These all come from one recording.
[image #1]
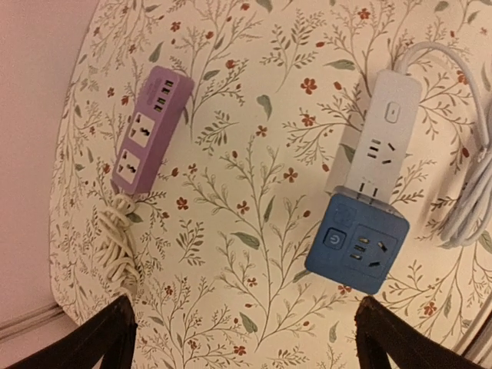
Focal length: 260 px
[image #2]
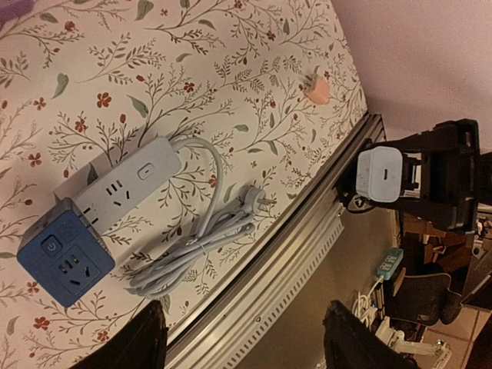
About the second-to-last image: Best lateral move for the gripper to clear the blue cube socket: left.
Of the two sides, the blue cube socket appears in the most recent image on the left.
